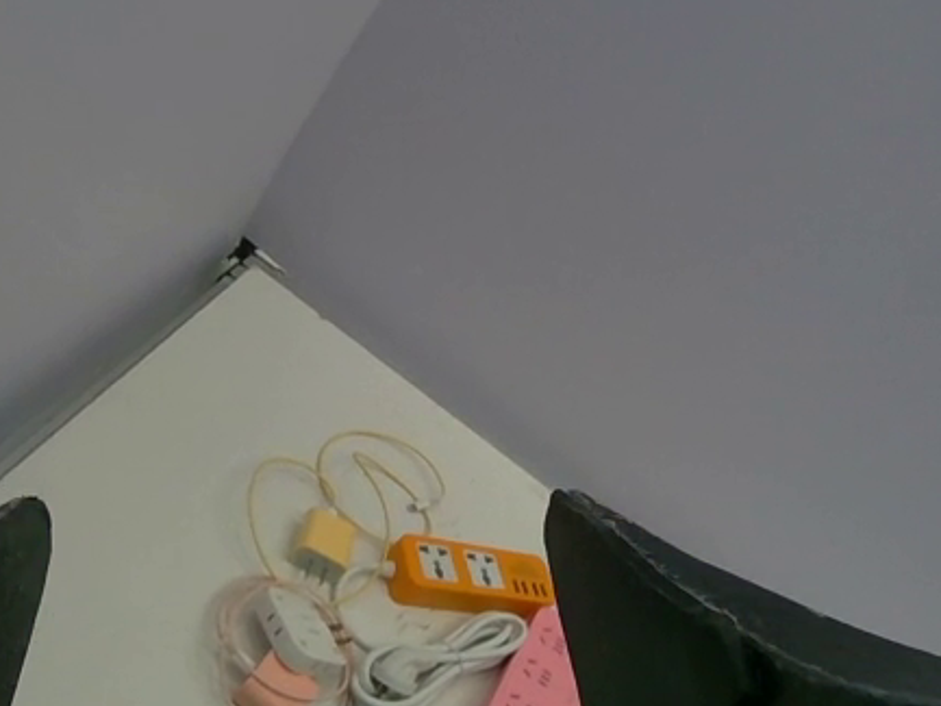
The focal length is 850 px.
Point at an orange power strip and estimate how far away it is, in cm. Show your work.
Position in the image: (442, 574)
Opposite edges: (467, 612), (474, 547)
Apparent span = sqrt((474 - 467)^2 + (612 - 547)^2) = 65 px
Real span ≈ 5.4 cm
Distance from the camera = focal length * real span / apparent span = 850 * 5.4 / 65 = 70.6 cm
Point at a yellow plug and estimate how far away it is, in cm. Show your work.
Position in the image: (320, 557)
Opposite edges: (313, 575), (339, 516)
Apparent span = sqrt((339 - 313)^2 + (575 - 516)^2) = 64 px
Real span ≈ 5.1 cm
Distance from the camera = focal length * real span / apparent span = 850 * 5.1 / 64 = 67.7 cm
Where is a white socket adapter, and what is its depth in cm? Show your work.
Position in the image: (296, 628)
Opposite edges: (275, 587), (324, 684)
Apparent span = sqrt((324 - 275)^2 + (684 - 587)^2) = 109 px
Real span ≈ 7.2 cm
Distance from the camera = focal length * real span / apparent span = 850 * 7.2 / 109 = 56.1 cm
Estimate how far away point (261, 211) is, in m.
0.908
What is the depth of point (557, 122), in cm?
75.1
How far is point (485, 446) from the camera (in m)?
0.885
